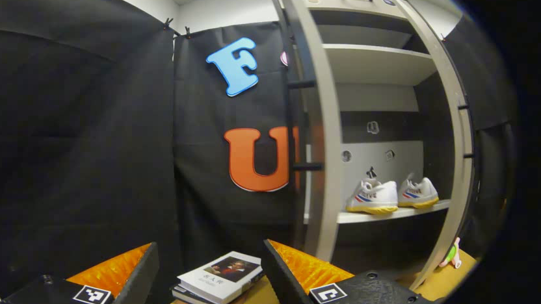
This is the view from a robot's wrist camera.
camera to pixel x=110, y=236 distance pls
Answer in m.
0.473
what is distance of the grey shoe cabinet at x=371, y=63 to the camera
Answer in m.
0.504
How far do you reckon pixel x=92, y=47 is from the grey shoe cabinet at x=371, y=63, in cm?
88.3
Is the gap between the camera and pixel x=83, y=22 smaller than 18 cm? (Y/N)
N
